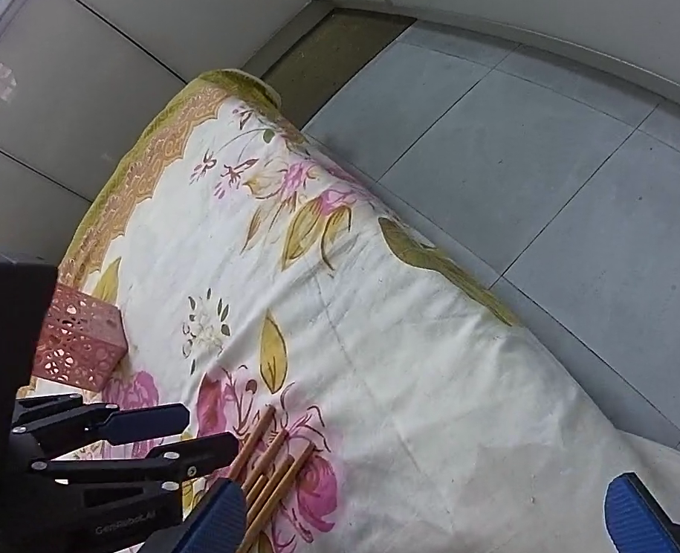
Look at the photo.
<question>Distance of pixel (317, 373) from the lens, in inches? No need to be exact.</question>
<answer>Somewhere near 10 in.</answer>
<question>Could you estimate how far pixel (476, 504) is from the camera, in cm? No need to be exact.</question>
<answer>Pixel (476, 504) sits about 17 cm away.</answer>
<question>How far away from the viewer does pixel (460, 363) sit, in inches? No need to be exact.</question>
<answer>Depth: 8 in.</answer>
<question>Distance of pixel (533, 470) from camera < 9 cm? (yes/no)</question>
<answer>no</answer>
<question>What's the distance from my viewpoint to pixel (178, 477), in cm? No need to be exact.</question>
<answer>Maybe 18 cm.</answer>
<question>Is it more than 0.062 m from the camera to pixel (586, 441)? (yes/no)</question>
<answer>yes</answer>
